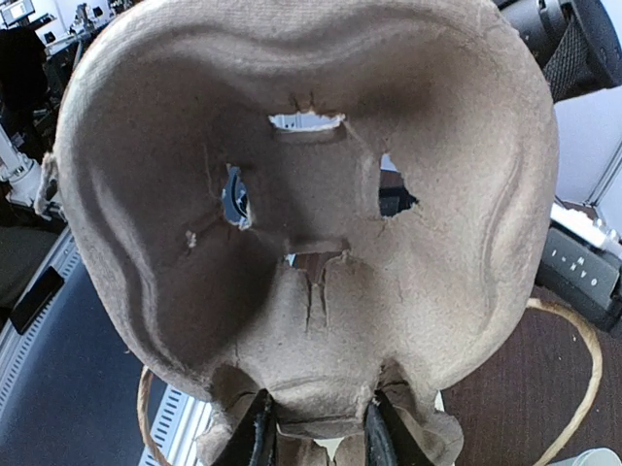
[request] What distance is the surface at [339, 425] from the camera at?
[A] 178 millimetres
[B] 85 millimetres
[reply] B
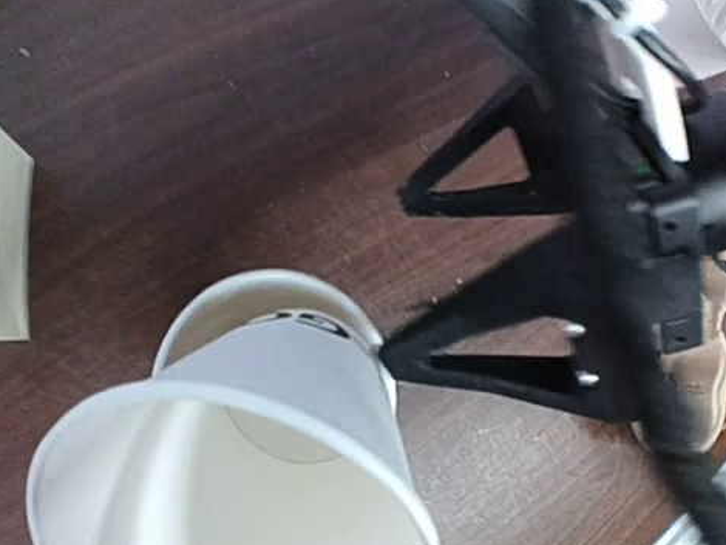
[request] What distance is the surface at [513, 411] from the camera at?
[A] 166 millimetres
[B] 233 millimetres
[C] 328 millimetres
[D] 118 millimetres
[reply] C
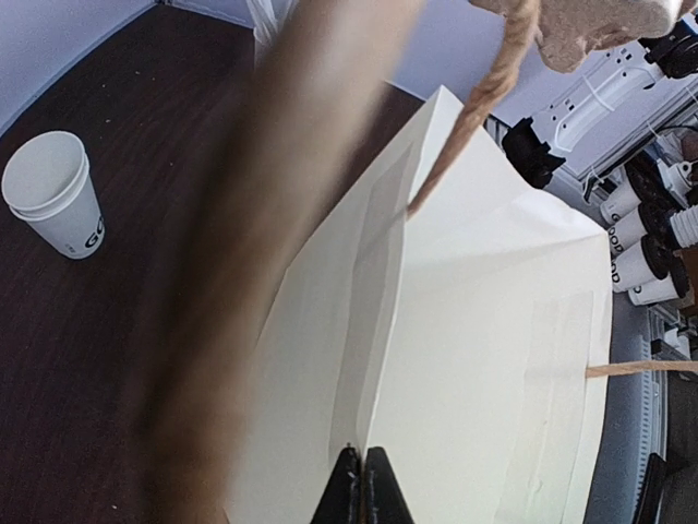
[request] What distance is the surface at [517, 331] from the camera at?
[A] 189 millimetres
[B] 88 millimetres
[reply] A
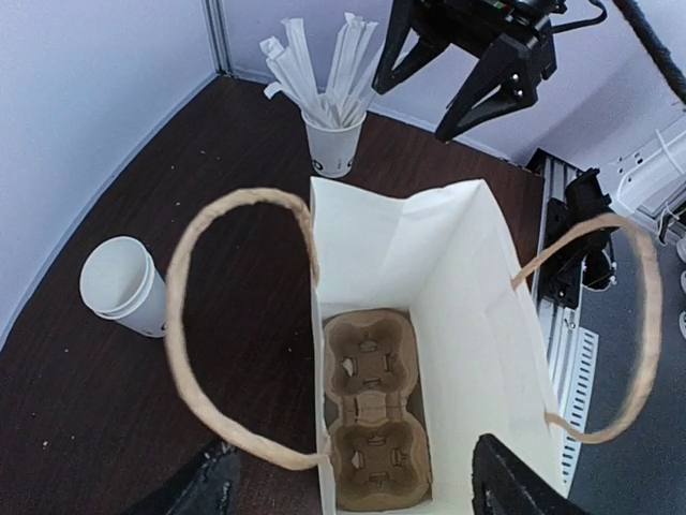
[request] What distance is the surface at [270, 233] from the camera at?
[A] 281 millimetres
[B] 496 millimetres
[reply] B
